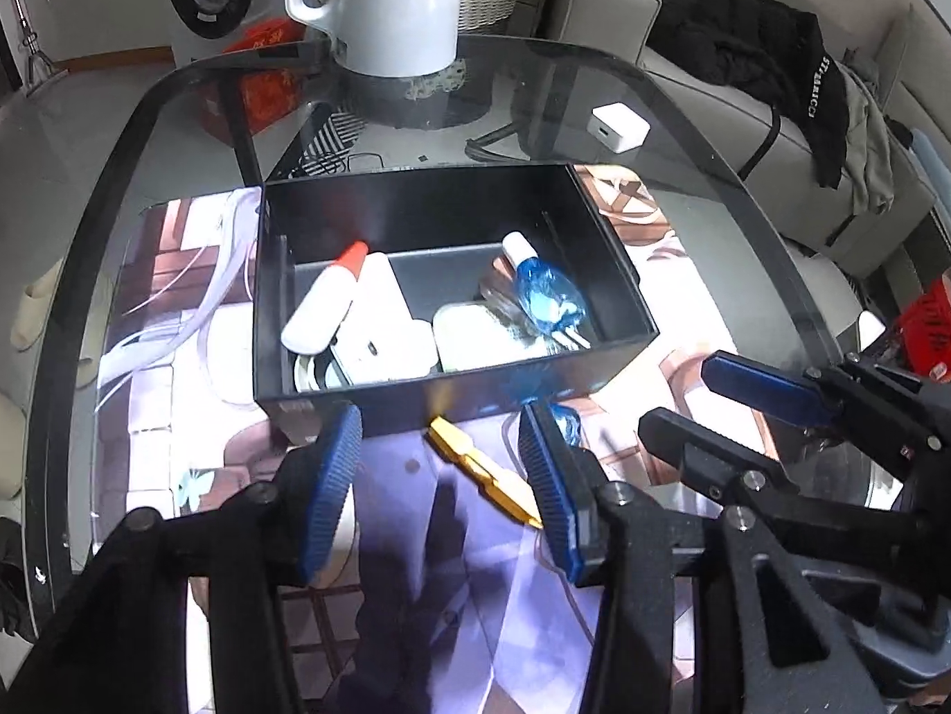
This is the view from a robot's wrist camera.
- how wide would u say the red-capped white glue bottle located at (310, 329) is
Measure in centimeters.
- 2.3 cm.
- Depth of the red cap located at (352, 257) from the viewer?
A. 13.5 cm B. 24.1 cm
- B.
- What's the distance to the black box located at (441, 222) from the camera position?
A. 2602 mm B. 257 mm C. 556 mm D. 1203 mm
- B.
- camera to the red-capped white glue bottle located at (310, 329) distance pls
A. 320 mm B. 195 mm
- B.
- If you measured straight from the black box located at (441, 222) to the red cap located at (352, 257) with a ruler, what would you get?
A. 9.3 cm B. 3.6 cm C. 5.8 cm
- C.
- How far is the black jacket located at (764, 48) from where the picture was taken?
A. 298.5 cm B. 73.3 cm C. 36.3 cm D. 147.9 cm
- B.
